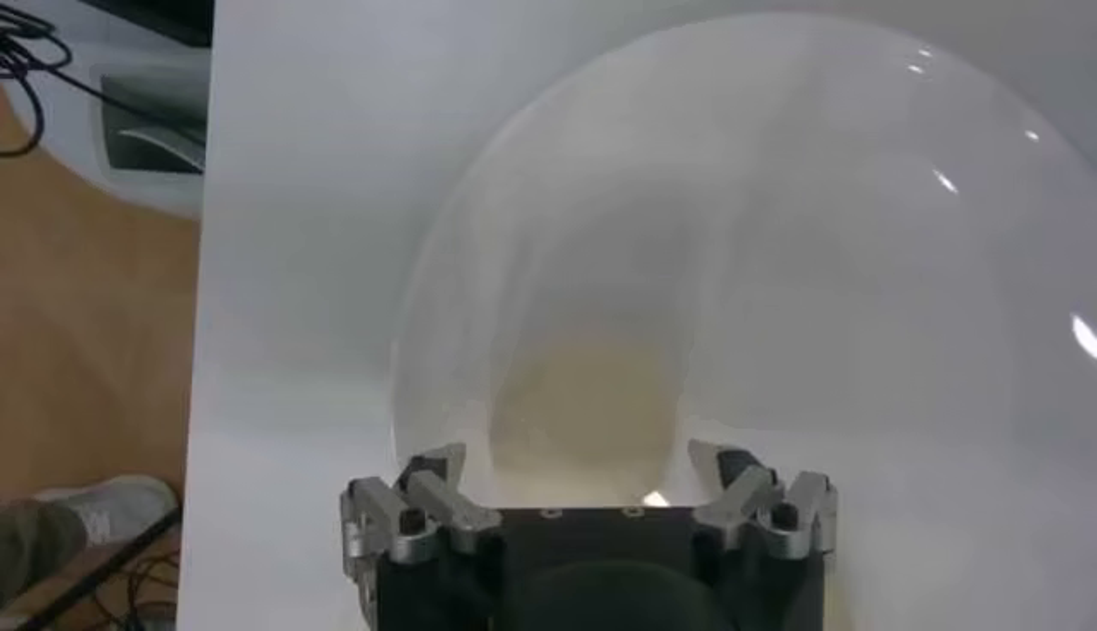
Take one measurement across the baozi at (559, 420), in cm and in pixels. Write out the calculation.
Physical span ≈ 8.1 cm
Edge pixels: (492, 420), (676, 420)
Span in pixels = 676 - 492 = 184 px
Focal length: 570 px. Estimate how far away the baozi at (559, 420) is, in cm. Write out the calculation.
Distance = focal length × physical span / span in pixels = 570 × 8.1 / 184 = 25.1 cm
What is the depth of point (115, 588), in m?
1.017
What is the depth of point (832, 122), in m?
0.232
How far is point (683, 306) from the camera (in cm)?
24.7
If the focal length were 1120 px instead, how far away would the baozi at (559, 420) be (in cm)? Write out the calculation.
Distance = focal length × physical span / span in pixels = 1120 × 8.1 / 184 = 49.3 cm
